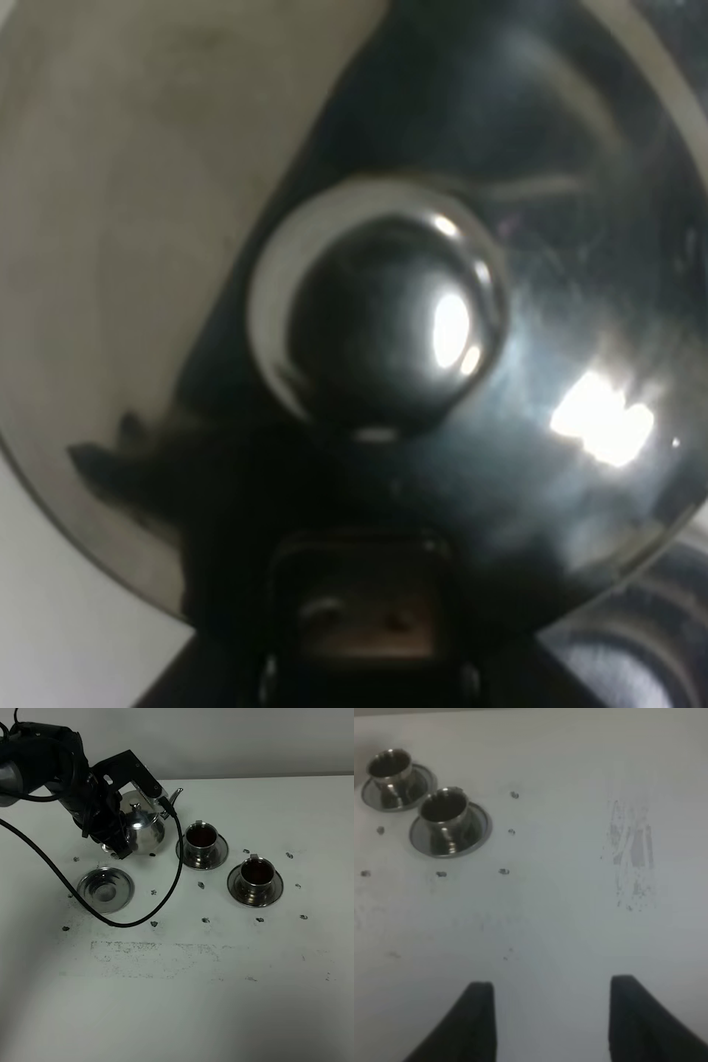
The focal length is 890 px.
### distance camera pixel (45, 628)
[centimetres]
about 21.1 cm

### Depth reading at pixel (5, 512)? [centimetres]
about 21.1 cm

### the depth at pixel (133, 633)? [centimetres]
about 20.8 cm

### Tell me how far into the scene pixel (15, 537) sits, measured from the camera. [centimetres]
about 21.1 cm

